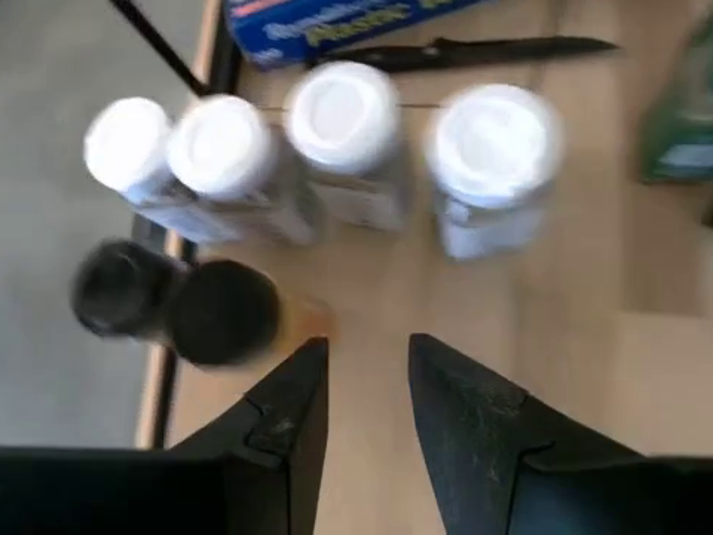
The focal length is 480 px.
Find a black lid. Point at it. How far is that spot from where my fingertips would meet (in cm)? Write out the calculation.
Where the fingertips would meet: at (365, 355), depth ≈ 11.0 cm
Black lid: at (125, 277), depth ≈ 20.8 cm
Ahead = object depth − fingertip depth = 20.8 − 11.0 = 9.8 cm
Right of the fingertips ≈ -9.5 cm
Down from the fingertips ≈ -1.7 cm
Distance = √(ahead² + right² + down²) = √(9.8² + (-9.5)² + (-1.7)²) = 13.8 cm
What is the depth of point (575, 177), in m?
0.308
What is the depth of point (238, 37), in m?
0.340
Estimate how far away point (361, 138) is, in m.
0.189
